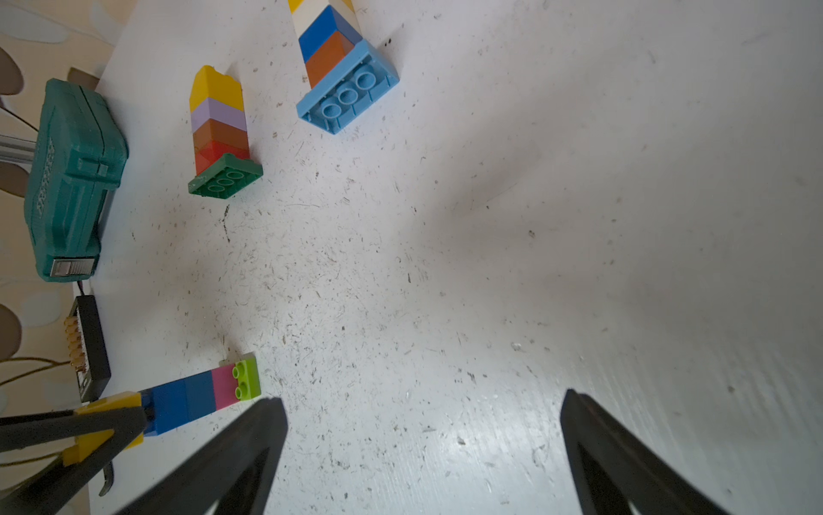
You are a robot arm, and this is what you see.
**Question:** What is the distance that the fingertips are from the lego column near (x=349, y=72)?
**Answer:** about 0.178 meters

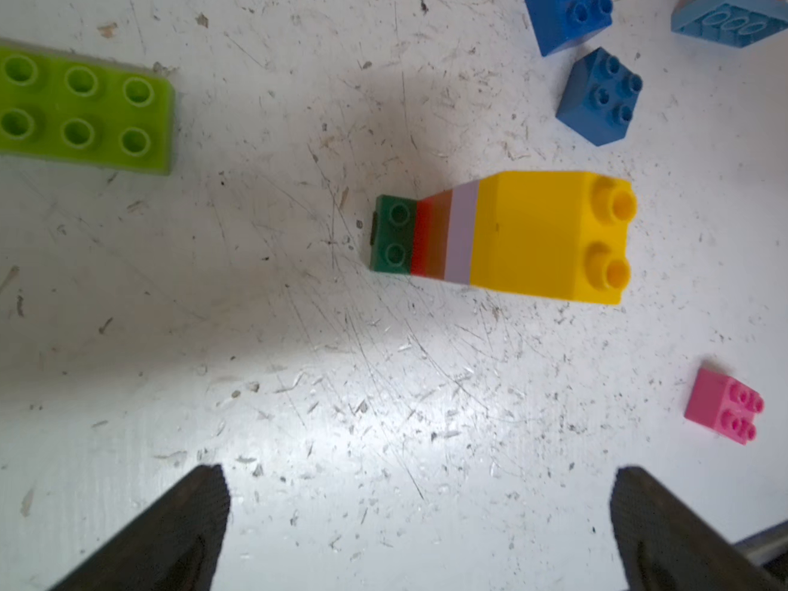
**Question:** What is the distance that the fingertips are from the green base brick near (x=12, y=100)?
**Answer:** about 0.169 meters

